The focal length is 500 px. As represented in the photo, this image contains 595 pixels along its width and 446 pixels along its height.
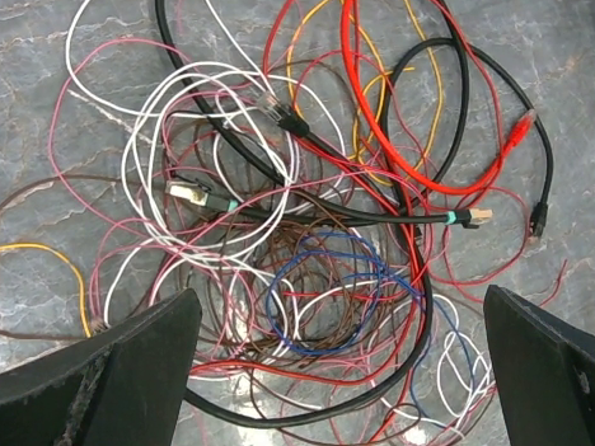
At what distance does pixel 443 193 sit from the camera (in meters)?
0.418

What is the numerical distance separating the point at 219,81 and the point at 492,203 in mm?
262

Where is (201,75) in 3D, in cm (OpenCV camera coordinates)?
(-5.9, -9.2, 32.3)

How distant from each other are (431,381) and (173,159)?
25.9cm

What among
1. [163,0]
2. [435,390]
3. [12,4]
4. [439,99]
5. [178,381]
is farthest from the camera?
[439,99]

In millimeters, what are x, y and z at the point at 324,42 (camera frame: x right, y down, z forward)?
(22, -140, 391)

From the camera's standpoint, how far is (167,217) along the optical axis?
1.076 feet

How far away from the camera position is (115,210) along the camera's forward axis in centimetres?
31.6

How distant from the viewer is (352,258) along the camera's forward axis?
36.9 cm

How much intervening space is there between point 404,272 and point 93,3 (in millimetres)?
282

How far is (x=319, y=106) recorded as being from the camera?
0.381 metres

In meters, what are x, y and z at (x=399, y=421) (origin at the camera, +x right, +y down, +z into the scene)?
(0.079, 0.154, 0.374)

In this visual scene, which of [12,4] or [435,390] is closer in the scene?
[12,4]

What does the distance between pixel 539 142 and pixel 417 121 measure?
15.1 cm

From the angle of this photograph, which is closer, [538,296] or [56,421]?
[56,421]

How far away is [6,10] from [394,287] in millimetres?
305

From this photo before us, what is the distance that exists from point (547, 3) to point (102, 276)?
1.665 feet

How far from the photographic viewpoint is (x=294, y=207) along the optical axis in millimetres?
361

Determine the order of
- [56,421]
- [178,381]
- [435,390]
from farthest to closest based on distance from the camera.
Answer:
1. [435,390]
2. [178,381]
3. [56,421]

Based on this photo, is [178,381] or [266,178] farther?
[266,178]

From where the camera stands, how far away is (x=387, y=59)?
414 millimetres

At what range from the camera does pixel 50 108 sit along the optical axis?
30.9 cm

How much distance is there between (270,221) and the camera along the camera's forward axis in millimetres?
334
